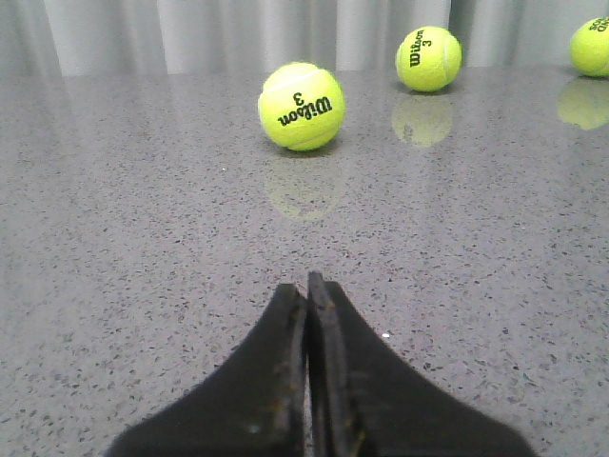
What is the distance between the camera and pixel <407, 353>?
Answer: 18.8 cm
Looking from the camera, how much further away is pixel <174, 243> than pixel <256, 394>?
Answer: 19.4 cm
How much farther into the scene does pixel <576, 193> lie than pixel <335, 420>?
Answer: 22.5 cm
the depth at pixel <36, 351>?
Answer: 19.6 cm
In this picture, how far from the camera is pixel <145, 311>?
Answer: 21.5 cm
